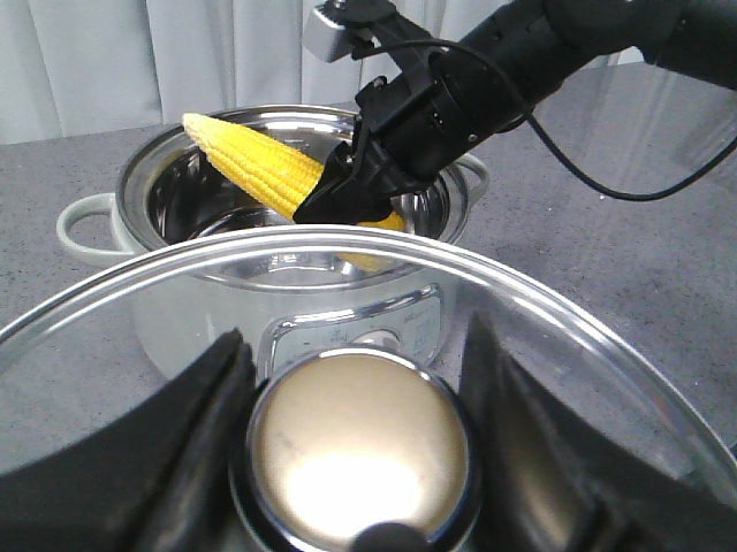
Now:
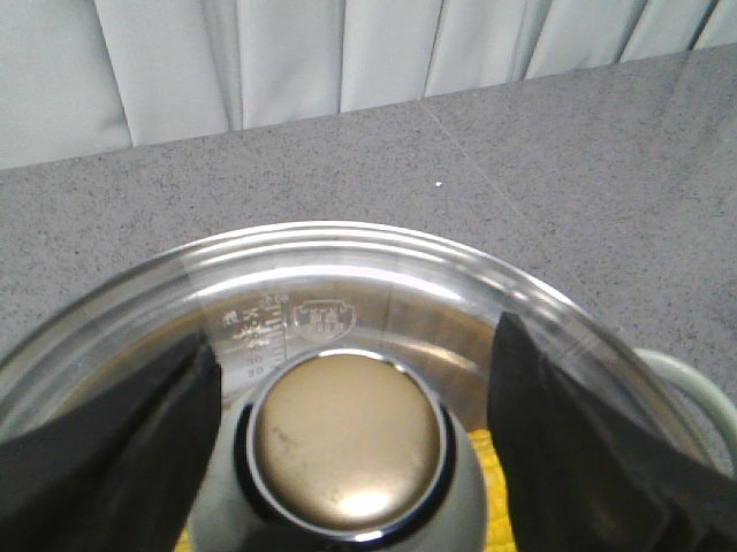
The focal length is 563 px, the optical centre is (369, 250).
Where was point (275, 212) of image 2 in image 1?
hidden
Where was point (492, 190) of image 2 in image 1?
hidden
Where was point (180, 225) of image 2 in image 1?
hidden
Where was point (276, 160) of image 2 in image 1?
hidden
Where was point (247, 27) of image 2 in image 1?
[239, 44]
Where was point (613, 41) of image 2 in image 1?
hidden
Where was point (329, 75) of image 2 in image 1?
[293, 80]
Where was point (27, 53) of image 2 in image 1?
[105, 55]
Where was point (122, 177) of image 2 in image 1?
hidden
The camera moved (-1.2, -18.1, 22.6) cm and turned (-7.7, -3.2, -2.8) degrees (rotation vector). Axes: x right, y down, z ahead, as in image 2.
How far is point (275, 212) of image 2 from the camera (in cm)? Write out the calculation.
In image 1: hidden, so can't triangulate
Estimated depth: about 44.1 cm
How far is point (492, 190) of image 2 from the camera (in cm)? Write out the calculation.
In image 1: hidden, so can't triangulate
Estimated depth: about 48.5 cm
